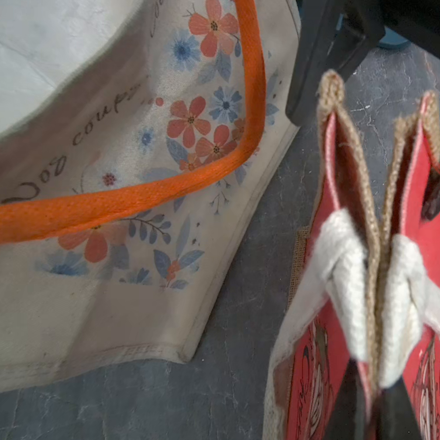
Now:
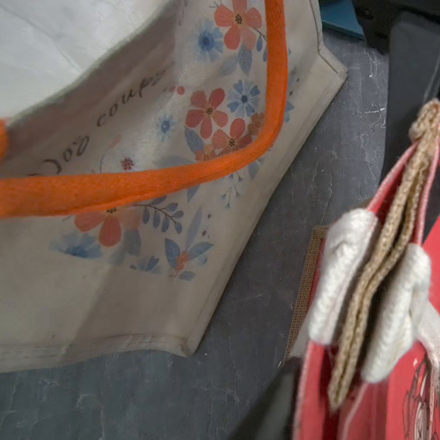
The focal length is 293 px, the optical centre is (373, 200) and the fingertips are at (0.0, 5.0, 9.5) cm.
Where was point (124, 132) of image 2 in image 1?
[103, 148]
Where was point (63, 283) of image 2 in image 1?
[51, 302]
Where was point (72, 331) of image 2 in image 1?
[64, 347]
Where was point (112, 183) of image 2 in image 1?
[89, 204]
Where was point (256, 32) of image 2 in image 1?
[233, 38]
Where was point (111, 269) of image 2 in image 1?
[99, 284]
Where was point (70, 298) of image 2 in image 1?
[60, 316]
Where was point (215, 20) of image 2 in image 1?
[190, 28]
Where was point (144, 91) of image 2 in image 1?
[119, 107]
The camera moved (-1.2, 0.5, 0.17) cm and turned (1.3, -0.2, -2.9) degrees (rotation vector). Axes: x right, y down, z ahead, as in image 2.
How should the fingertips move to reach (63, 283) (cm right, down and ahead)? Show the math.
In image 1: (51, 302)
Lens distortion: small
Corrected for the turn = (51, 302) rotated by (-1.3, 0.2, 2.9) degrees = (46, 293)
Disparity in x = 46 - 63 = -17 px
Pixels from centre = 46 - 373 = -327 px
Depth = (focal length · move right - pixels from centre · move ahead) / disparity = (293 · (-1.2) - (-327) · 0.17) / (-17) = (-351.6 - (-55.59)) / (-17) = -296.01 / (-17) = 17.4 cm
Right of the camera ≈ -18.5 cm
Down from the camera ≈ 4.6 cm
Offset = (right, down, depth) - fingertips = (-18.5, 4.6, 17.4) - (0.0, 5.0, 9.5) = (-18.5, -0.4, 7.9) cm
Between the fingers? no
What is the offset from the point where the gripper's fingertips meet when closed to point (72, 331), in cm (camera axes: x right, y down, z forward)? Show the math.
In image 1: (64, 347)
Lens distortion: small
Corrected for the turn = (64, 347) rotated by (-1.3, 0.2, 2.9) degrees = (55, 339)
Disparity in x = 55 - 72 = -17 px
Pixels from centre = 55 - 373 = -318 px
Depth = (focal length · move right - pixels from centre · move ahead) / disparity = (293 · (-1.2) - (-318) · 0.17) / (-17) = (-351.6 - (-54.06)) / (-17) = -297.54 / (-17) = 17.5 cm
Right of the camera ≈ -18.0 cm
Down from the camera ≈ 7.3 cm
Offset = (right, down, depth) - fingertips = (-18.0, 7.3, 17.5) - (0.0, 5.0, 9.5) = (-18.0, 2.3, 8.0) cm
Between the fingers? no
